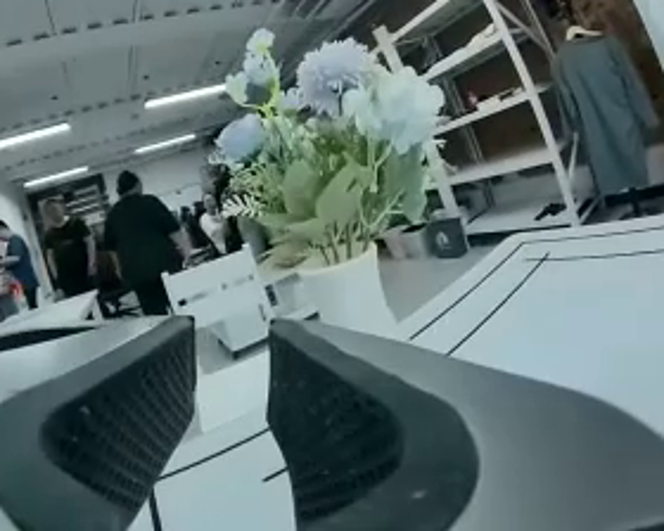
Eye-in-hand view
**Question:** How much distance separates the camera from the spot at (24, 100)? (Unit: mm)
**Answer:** roughly 2638 mm

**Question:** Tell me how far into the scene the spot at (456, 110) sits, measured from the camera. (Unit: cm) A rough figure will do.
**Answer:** roughly 308 cm

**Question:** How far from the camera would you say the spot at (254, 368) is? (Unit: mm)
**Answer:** roughly 1360 mm

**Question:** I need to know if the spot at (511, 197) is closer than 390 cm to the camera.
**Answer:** yes

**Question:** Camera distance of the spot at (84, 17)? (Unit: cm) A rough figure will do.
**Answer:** roughly 189 cm

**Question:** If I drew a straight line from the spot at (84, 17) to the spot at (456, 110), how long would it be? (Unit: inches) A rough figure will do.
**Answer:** roughly 133 in

